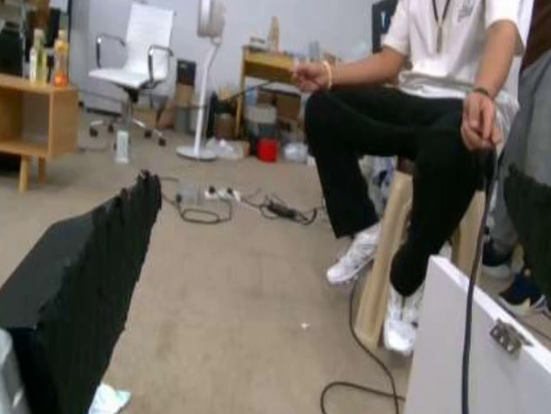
From the camera's viewpoint, the farther of pixel column 431, row 17 and pixel column 282, row 391 is pixel column 431, row 17.
Of pixel column 26, row 98 and pixel column 142, row 66, the one nearer the lens is pixel column 26, row 98.
In this image, the depth of pixel column 292, row 166 is roughly 3.98 metres.
The estimated distance from pixel column 26, row 98 to pixel column 532, row 226 is 2.58 metres.
Depth-wise, pixel column 330, row 88 exceeds pixel column 532, row 226 by 1.39 metres.
The direct distance between pixel column 431, row 17 and pixel column 282, row 391 works out to 0.95 metres.
